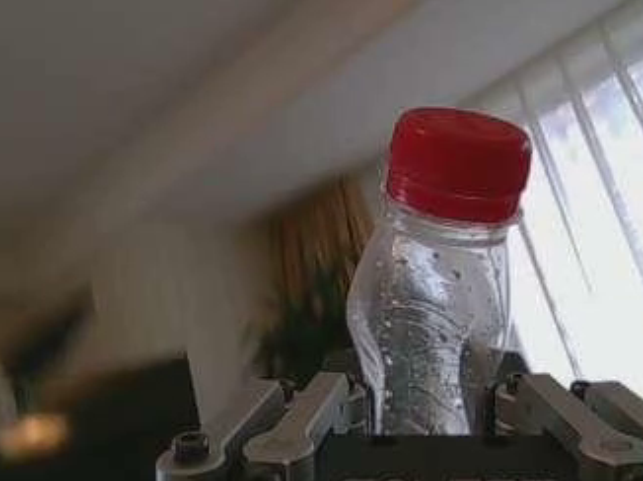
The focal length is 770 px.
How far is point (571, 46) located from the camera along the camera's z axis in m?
2.804

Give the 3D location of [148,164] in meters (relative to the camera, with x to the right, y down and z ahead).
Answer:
(-0.646, -0.291, 2.965)

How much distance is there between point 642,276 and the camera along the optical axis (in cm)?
254.1

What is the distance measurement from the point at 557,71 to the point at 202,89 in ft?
4.341

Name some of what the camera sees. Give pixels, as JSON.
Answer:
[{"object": "bottle", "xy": [432, 304]}]

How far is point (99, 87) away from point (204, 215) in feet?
2.578

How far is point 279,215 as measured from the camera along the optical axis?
11.532 feet

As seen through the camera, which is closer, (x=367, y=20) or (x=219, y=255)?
(x=367, y=20)

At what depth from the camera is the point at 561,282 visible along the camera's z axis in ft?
8.990

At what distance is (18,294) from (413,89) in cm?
191.5

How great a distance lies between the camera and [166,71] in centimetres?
263.9

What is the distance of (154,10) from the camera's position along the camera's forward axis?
2.328 meters

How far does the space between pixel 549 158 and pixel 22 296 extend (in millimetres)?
2280

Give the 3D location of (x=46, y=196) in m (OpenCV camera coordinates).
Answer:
(-1.111, -0.185, 3.220)

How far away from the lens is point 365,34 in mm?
2331

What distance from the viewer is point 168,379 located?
8.774ft
